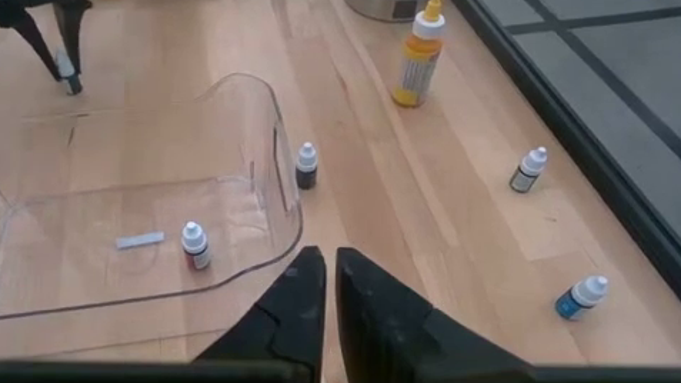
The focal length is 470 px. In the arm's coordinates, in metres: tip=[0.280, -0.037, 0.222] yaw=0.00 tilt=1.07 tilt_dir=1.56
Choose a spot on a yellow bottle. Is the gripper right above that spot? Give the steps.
Yellow bottle: at (424, 39)
Going straight down, the gripper lands: below the picture
Gap right in the picture ≈ 0.120 m
Gap up in the picture ≈ 0.335 m
Picture right, in the arm's axes = (cos(yaw), sin(yaw)) = (cos(0.00), sin(0.00)) = (1.000, 0.000)
Picture up, in the arm's axes = (-sin(yaw), cos(yaw)) = (0.000, 1.000)
Move = gap right × picture right + gap up × picture up = 0.120 × (1.000, 0.000) + 0.335 × (0.000, 1.000) = (0.120, 0.335) m
New position = tip + move = (0.280, -0.037) + (0.120, 0.335) = (0.400, 0.298) m
Length of the move = √(0.120² + 0.335²) = 0.356 m
Lined up (within 0.02 m)? 0.356 ≥ 0.02, so no
